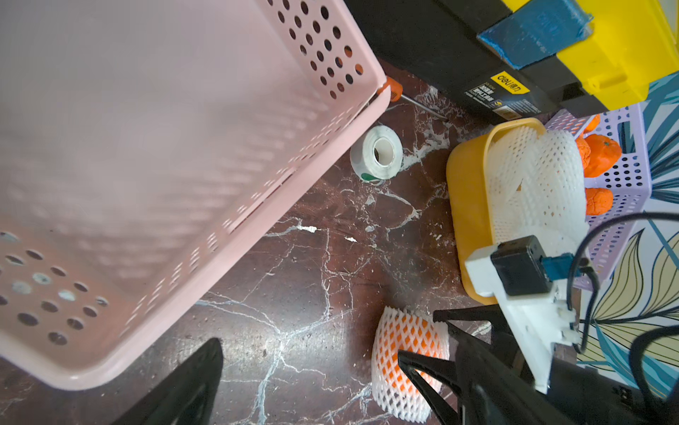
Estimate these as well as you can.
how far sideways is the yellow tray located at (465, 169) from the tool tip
Right by 16.0 centimetres.

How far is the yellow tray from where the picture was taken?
30.0 centimetres.

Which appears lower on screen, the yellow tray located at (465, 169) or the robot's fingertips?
The robot's fingertips.

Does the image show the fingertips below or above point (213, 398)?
Above.

